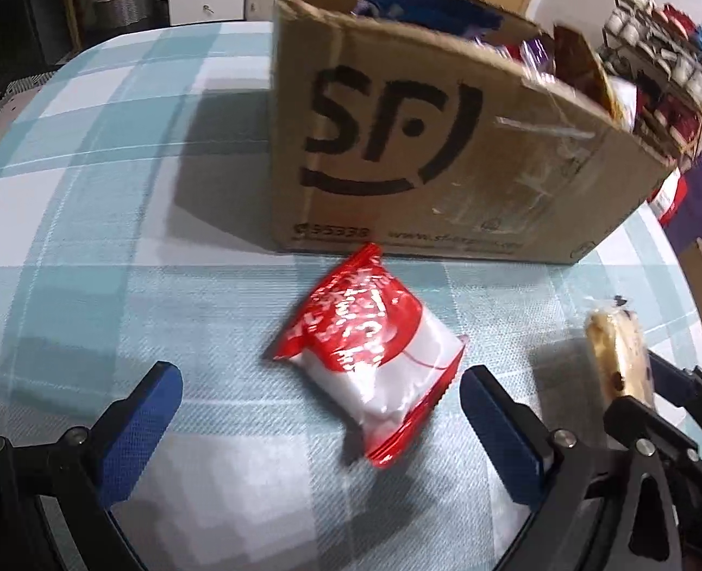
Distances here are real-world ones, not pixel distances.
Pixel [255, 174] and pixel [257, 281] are 68 millimetres apart.
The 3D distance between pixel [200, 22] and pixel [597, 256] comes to 1674 millimetres.
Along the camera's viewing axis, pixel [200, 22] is 1045 millimetres out.
